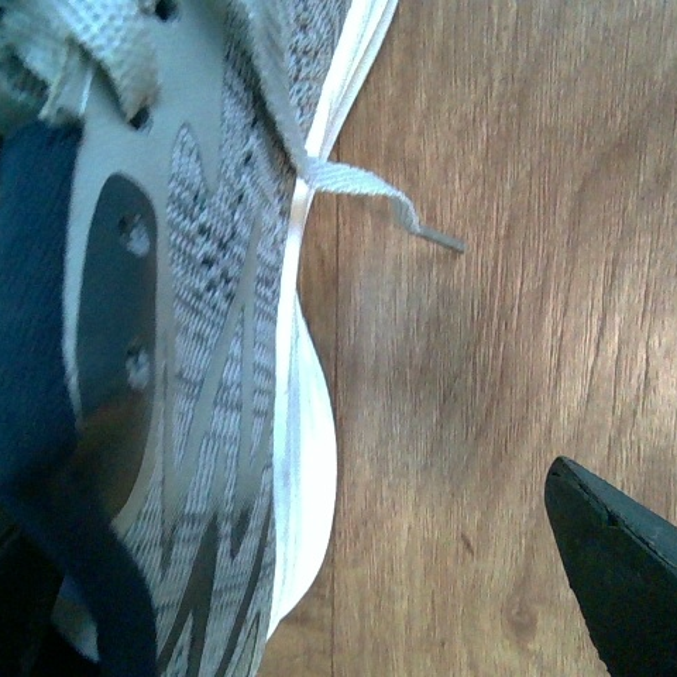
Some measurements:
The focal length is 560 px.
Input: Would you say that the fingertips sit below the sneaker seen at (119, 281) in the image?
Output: yes
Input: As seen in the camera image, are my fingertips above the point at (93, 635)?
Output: yes
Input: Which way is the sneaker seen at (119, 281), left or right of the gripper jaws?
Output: left
